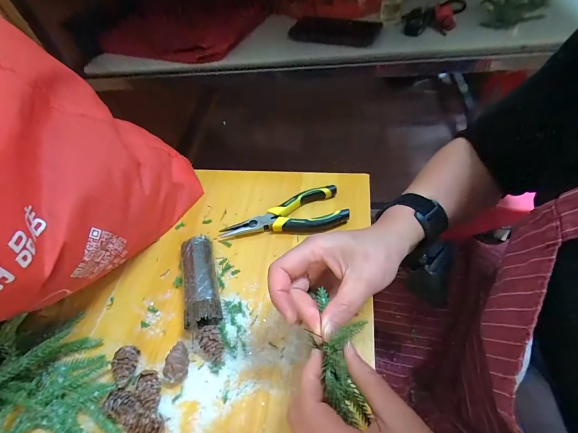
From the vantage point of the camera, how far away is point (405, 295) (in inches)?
14.06

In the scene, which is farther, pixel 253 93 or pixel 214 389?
pixel 253 93

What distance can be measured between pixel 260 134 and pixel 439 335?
1.937 ft

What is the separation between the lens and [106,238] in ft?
1.00

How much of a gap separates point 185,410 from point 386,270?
0.22 metres

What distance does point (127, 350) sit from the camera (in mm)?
298

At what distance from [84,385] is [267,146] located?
63.1 centimetres

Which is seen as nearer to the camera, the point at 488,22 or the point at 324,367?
the point at 324,367

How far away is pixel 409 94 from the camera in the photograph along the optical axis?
0.59 meters

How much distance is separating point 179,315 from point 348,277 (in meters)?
0.21

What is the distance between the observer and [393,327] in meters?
0.36

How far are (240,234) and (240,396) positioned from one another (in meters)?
0.18

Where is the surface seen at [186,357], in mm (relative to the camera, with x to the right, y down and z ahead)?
(-97, 134, 288)

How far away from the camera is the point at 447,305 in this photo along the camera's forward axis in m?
0.34

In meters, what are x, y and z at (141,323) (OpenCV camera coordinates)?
(-0.161, 0.117, 0.331)

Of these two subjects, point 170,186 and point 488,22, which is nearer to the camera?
point 170,186

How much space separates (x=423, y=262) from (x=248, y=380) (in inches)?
7.84

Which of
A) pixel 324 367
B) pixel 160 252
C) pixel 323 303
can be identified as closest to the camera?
pixel 324 367

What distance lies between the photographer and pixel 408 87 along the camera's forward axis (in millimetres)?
575

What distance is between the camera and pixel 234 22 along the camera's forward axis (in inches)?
18.45

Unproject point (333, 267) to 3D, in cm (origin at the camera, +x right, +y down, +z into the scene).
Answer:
(3.4, 3.8, 22.8)

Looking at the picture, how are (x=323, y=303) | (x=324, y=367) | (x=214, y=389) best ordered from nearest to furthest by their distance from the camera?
1. (x=324, y=367)
2. (x=323, y=303)
3. (x=214, y=389)

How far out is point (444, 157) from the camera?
33.7cm
